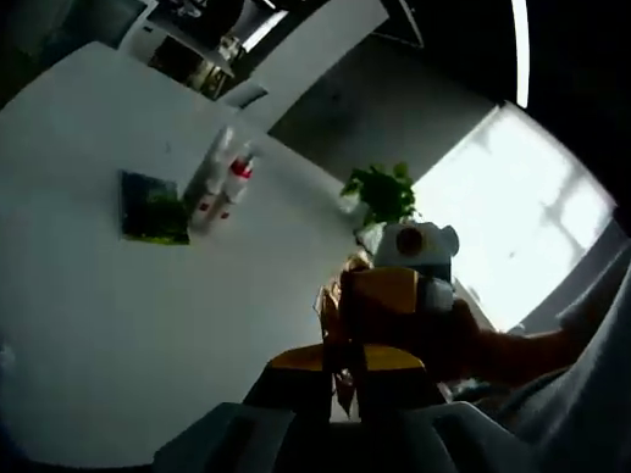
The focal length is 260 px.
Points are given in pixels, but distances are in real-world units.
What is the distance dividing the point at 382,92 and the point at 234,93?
2.192 metres

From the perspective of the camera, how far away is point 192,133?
649 mm

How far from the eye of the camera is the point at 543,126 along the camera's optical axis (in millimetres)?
1799

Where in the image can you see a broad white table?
[99,337]

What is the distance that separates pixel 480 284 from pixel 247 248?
2.353 metres

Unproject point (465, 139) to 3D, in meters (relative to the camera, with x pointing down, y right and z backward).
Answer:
(-1.053, 1.601, -2.320)

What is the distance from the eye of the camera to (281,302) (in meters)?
0.462

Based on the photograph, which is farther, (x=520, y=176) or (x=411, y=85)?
(x=411, y=85)

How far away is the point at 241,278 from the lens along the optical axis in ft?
1.409

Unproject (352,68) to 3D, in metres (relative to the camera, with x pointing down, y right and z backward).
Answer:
(-2.497, 0.478, -3.257)

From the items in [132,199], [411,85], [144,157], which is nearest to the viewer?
[132,199]

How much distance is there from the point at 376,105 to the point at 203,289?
3275 mm

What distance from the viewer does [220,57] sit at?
2378mm

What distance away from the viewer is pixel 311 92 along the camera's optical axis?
348.0 cm

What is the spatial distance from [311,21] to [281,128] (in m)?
1.736

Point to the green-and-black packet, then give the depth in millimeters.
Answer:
(151, 206), 367 millimeters

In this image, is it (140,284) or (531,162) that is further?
(531,162)

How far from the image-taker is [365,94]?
306.6 centimetres

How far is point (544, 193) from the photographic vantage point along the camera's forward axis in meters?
1.776
